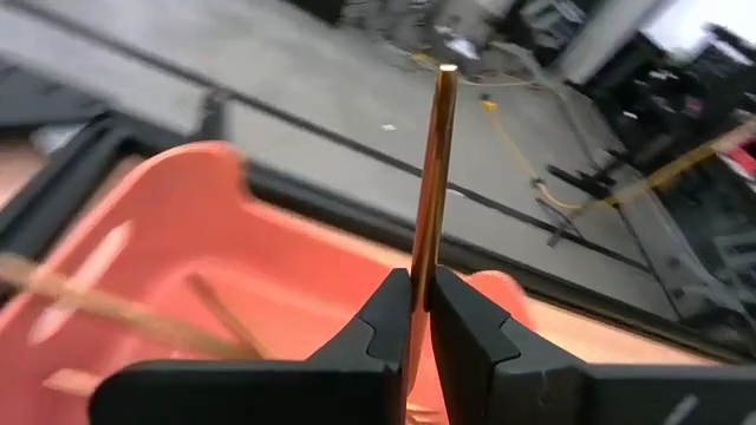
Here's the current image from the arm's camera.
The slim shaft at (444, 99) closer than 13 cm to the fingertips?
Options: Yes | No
Yes
